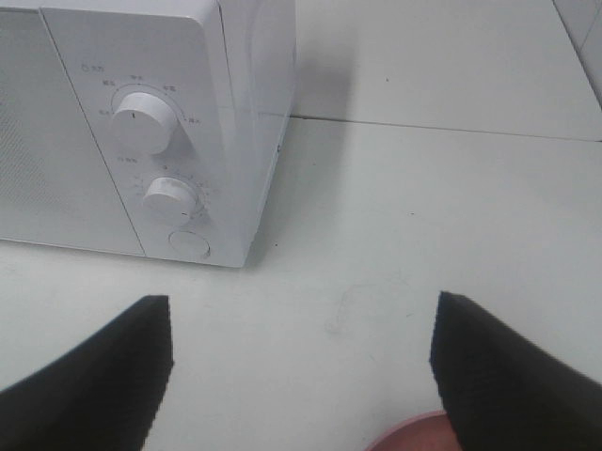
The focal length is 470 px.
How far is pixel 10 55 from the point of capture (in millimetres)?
287

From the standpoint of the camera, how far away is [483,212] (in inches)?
19.03

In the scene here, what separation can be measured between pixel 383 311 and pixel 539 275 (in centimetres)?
15.0

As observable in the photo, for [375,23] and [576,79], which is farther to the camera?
[375,23]

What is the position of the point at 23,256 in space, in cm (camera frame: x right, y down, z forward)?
(-26.5, 4.8, 45.4)

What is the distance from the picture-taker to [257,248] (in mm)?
456

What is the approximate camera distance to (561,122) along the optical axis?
577 mm

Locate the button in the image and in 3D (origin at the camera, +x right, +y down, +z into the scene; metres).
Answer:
(188, 244), at (-0.097, 0.032, 0.406)

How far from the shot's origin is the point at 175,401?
0.360 metres

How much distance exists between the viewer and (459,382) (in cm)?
10.5

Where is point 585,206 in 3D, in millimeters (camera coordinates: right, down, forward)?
(292, -1, 488)

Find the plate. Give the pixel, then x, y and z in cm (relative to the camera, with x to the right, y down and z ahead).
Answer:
(415, 436), at (7.9, 15.9, 32.8)

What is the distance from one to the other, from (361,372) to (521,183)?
0.283m

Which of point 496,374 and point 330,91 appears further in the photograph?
point 330,91

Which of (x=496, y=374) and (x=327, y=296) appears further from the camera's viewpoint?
(x=327, y=296)

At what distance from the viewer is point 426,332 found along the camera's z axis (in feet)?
1.295

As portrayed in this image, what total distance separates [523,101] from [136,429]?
62.5 centimetres

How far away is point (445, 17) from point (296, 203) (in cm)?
46.1

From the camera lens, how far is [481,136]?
0.563m

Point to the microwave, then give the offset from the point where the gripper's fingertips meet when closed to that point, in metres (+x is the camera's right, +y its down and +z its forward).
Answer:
(241, 104), offset (-0.044, -0.107, 0.225)
